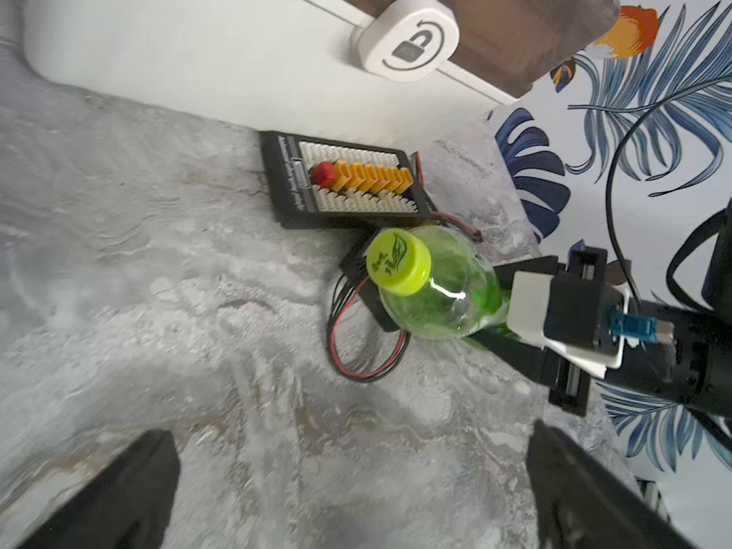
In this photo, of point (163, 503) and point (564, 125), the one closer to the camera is point (163, 503).
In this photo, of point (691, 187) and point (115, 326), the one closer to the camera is point (115, 326).
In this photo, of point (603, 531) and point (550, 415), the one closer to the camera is point (603, 531).
